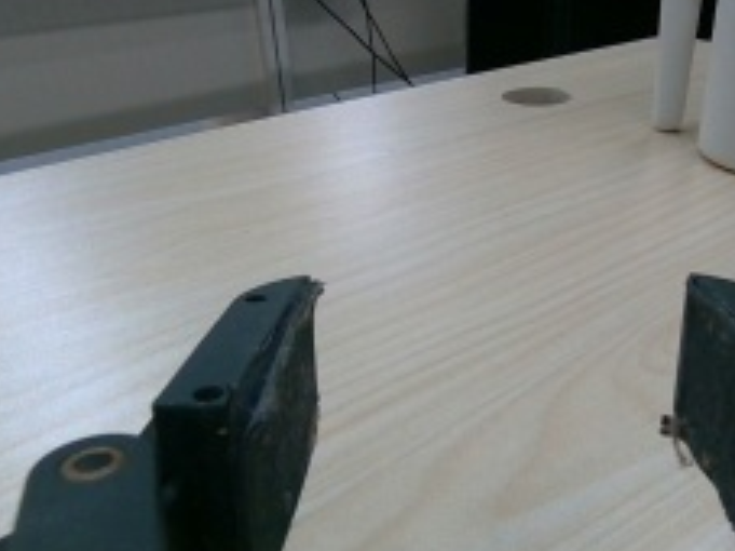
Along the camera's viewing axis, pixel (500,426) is 19.4 centimetres out.
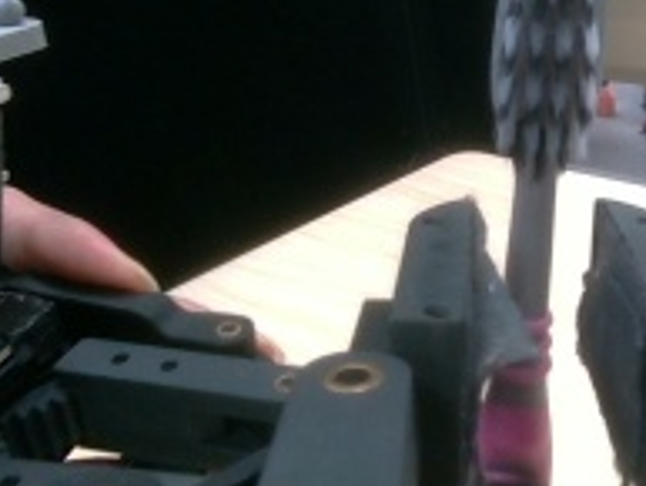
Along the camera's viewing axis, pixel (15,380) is 14.7 centimetres out.
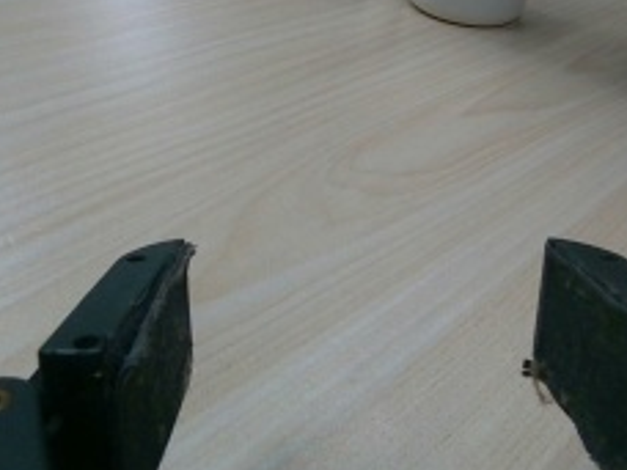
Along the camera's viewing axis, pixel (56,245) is 17.6 centimetres out.
